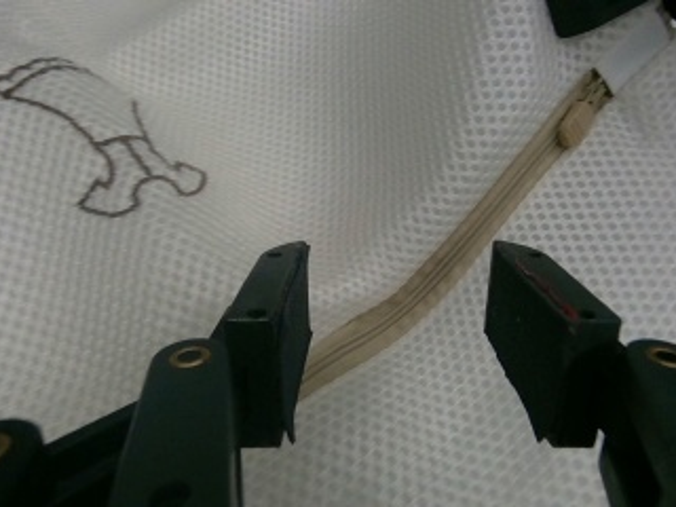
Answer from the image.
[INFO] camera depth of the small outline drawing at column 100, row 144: 17.4 centimetres
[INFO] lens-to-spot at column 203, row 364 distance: 6.9 centimetres
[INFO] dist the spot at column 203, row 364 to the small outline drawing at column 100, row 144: 13.8 centimetres
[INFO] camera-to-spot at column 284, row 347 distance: 7.9 centimetres
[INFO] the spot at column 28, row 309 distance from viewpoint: 14.2 centimetres
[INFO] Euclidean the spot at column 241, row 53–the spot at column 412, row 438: 18.5 centimetres
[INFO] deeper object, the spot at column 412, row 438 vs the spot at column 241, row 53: the spot at column 241, row 53
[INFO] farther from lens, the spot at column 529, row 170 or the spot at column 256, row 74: the spot at column 256, row 74
